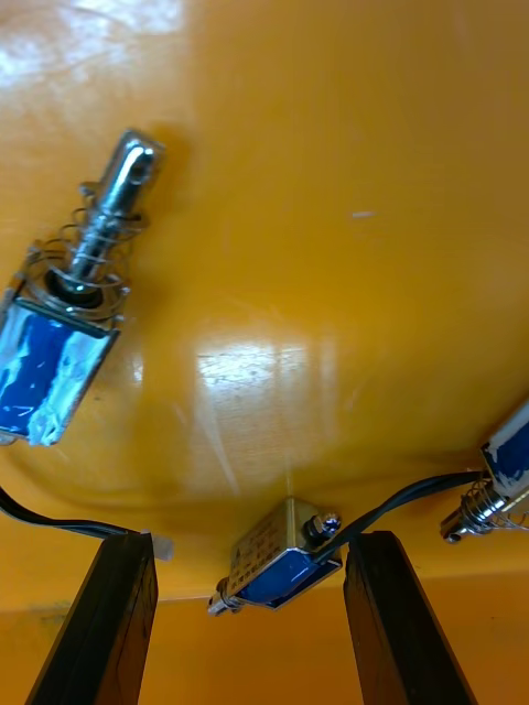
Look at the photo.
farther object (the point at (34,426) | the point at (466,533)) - The point at (466,533)
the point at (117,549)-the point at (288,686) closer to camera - The point at (117,549)
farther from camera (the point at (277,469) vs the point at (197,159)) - The point at (277,469)
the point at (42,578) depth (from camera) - 0.136 m
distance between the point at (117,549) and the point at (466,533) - 0.078 m
